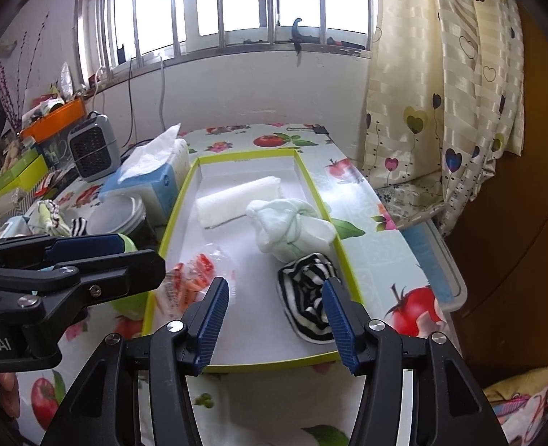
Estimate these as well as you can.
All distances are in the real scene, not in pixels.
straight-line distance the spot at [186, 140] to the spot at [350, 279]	47.6 cm
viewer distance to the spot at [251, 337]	15.1 cm
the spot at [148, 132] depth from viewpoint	61.9 cm
